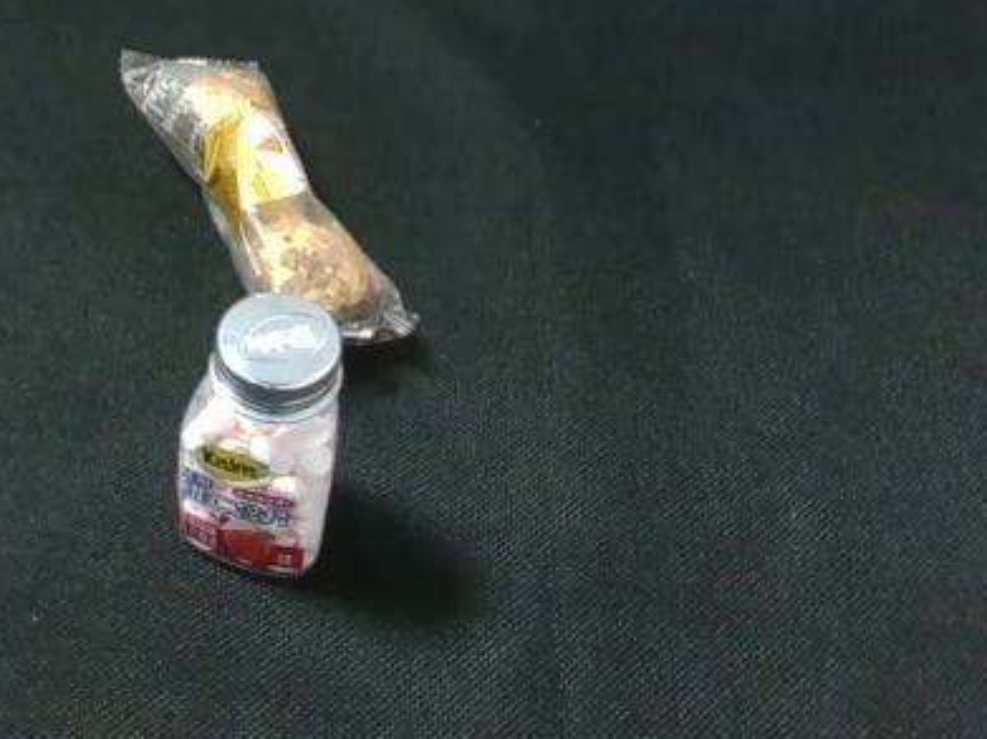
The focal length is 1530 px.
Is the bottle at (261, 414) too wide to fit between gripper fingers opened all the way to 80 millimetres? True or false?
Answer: false
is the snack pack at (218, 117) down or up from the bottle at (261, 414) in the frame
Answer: up
